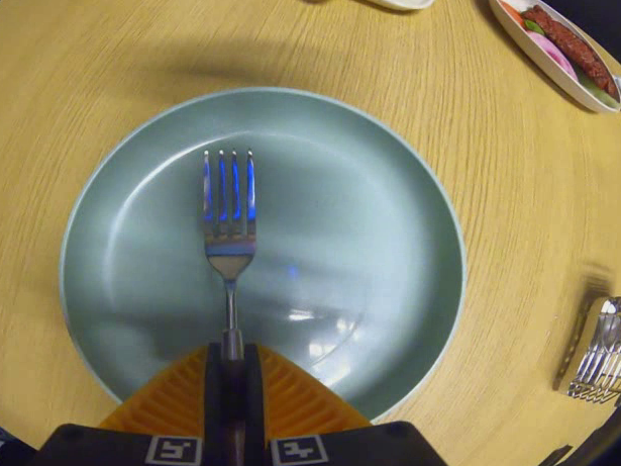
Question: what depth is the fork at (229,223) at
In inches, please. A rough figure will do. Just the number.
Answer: 6

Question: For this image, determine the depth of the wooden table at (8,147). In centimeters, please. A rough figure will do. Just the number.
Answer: 16

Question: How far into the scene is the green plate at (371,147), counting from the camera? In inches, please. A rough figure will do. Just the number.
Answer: 7

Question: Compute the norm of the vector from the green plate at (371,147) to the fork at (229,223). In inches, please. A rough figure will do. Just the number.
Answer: 4

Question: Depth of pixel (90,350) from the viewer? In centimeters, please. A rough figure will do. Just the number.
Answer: 14

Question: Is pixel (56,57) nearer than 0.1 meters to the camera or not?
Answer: no

